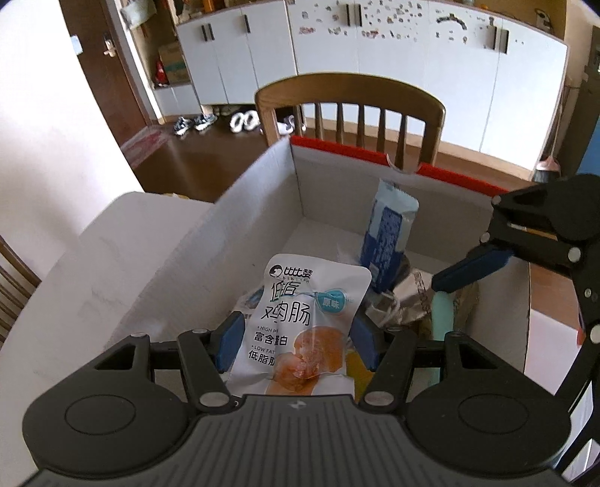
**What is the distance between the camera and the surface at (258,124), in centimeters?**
209.7

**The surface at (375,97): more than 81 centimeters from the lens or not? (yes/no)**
no

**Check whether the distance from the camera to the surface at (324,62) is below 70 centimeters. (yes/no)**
no

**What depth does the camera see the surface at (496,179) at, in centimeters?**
139.6

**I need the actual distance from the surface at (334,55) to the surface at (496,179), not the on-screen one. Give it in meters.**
1.263

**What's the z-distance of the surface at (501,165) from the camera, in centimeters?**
141.3

